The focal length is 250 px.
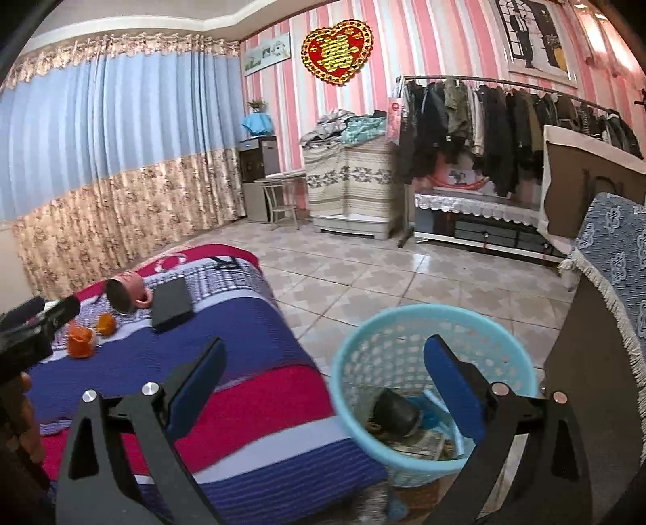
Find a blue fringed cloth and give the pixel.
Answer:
[606,283]

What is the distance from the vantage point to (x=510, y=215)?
1401mm

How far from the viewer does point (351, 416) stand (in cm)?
20.4

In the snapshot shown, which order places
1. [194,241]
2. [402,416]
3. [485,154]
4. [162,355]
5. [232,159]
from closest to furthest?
1. [162,355]
2. [402,416]
3. [485,154]
4. [194,241]
5. [232,159]

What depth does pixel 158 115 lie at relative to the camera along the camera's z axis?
1.82 m

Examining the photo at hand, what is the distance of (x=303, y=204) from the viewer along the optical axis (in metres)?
2.64

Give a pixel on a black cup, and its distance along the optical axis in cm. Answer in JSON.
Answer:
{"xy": [394, 412], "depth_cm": 33.8}

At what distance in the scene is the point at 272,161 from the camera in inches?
105.44

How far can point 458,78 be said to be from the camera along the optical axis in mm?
1268

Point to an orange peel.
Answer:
[106,323]

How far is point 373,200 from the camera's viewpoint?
189.9 cm

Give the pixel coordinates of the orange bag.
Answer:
(81,339)

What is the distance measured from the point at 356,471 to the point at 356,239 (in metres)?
1.98

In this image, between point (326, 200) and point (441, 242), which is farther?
point (326, 200)

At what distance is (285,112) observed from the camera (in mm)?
2458

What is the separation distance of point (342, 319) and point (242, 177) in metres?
2.42

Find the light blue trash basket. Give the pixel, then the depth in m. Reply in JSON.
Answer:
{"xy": [404, 351], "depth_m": 0.368}

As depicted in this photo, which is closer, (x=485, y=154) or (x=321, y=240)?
(x=485, y=154)

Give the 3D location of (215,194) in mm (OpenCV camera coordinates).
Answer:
(-1292, -850, 2688)

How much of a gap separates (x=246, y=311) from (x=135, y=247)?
96.68 inches

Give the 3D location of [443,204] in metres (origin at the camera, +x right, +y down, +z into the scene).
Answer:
(0.893, -0.457, 1.681)

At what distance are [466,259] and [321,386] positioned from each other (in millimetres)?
1665
